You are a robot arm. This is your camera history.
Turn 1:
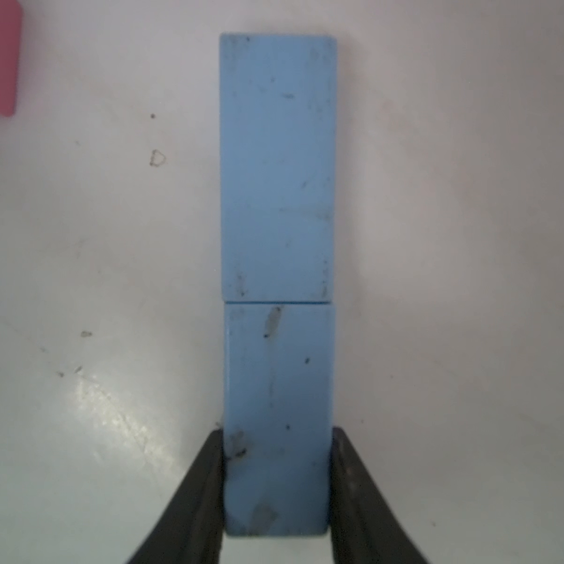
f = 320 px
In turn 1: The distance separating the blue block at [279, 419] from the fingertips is 2 centimeters.
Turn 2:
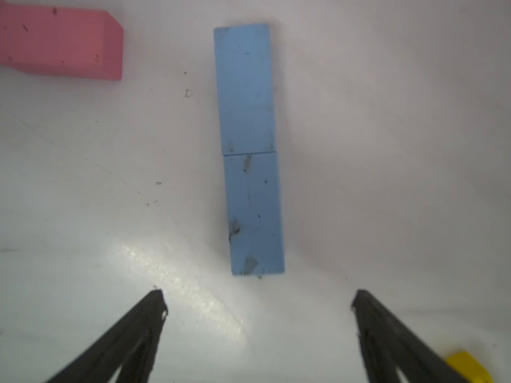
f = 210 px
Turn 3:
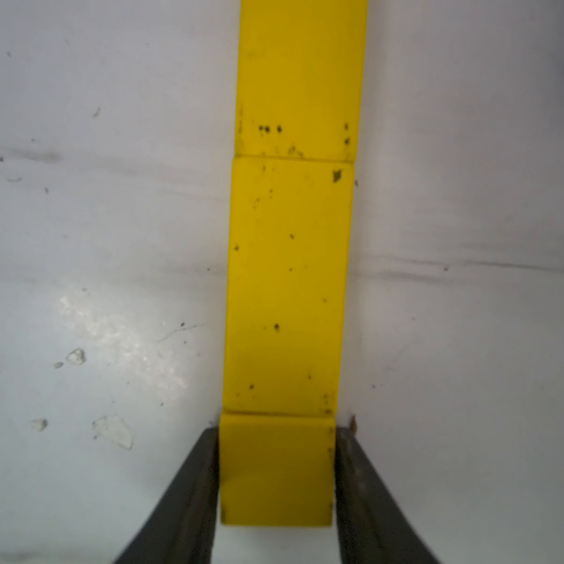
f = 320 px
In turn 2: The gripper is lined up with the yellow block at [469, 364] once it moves 12 centimeters to the right and 5 centimeters down.
